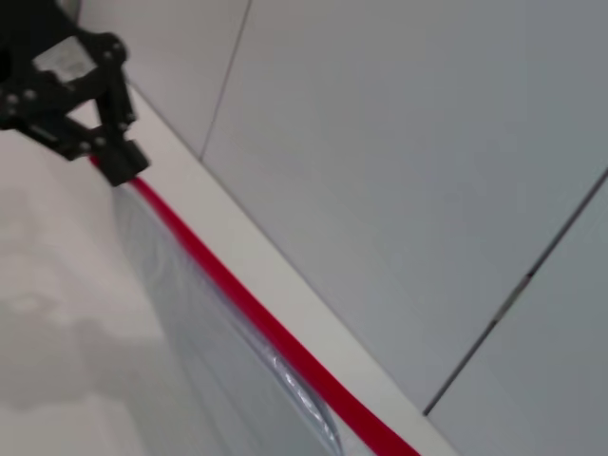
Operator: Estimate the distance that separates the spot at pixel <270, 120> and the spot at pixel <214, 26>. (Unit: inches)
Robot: 5.4 inches
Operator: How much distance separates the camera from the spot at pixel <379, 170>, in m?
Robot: 0.503 meters
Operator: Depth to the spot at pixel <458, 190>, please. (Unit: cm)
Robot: 44.8 centimeters
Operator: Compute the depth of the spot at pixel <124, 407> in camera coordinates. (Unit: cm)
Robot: 37.0 centimeters
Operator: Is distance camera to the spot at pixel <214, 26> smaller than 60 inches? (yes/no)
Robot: yes
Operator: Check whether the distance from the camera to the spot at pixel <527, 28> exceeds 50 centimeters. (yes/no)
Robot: no
